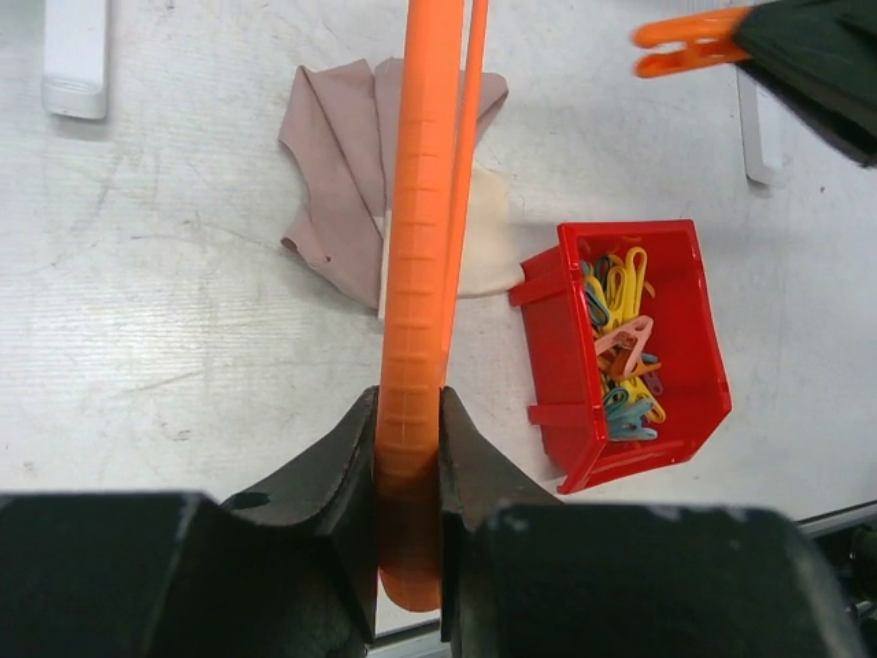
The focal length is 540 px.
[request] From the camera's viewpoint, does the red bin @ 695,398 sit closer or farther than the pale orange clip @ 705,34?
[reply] farther
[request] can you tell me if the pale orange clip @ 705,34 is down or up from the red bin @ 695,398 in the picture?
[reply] up
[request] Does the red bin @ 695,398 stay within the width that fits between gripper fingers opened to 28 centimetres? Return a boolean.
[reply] true
